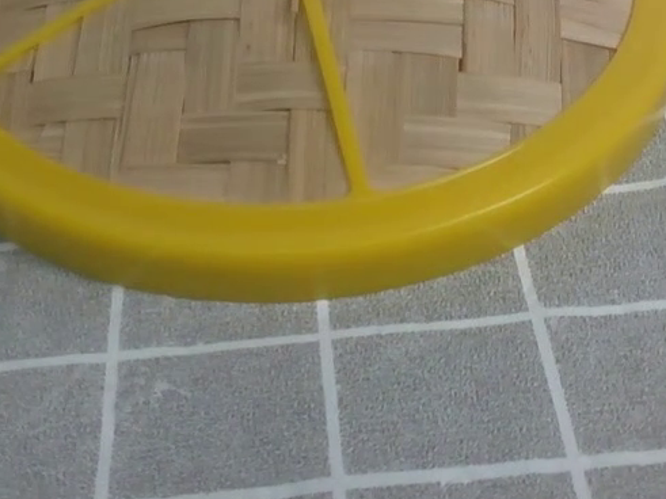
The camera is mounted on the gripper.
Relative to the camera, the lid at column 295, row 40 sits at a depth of 12.3 inches.
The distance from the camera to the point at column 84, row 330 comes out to 11.3 inches.
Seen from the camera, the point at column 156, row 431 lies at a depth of 10.5 inches.
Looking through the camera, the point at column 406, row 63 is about 12.1 inches away.
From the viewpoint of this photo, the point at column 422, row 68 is 12.1 inches away.
